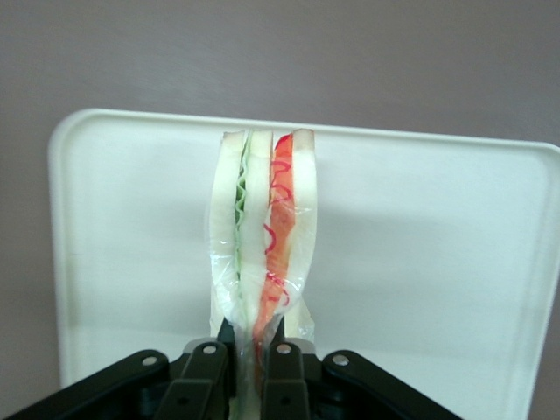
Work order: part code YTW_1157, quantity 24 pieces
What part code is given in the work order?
The part code is YTW_1157.

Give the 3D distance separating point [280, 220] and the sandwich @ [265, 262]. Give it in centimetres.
1.8 cm

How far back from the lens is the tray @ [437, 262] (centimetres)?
26.7 cm

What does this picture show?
A black gripper is holding a sandwich in clear plastic wrapping over a white tray.

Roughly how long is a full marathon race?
A full marathon is about 42.2 kilometres long.

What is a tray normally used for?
A tray is normally used for carrying or serving food and other items.

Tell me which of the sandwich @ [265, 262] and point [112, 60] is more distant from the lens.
point [112, 60]

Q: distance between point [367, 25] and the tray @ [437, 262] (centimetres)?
18.4 cm

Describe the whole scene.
A pale rectangular tray with rounded corners lies on a plain grey-brown surface. Above it, two black jaws reach in from the bottom edge and hold a clear-wrapped sandwich with white bread and green and orange-red fillings. Nothing else is on the tray.

